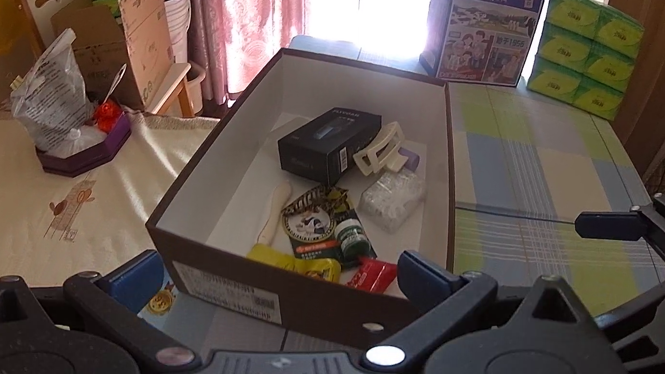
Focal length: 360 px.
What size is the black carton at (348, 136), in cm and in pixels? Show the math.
True span ≈ 14.4 cm
Endpoints: (289, 171), (381, 117)
Apparent span = √((381 - 289)² + (171 - 117)²) = 107 px
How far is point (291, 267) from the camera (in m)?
0.362
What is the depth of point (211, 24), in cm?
157.8
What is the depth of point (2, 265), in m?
0.653
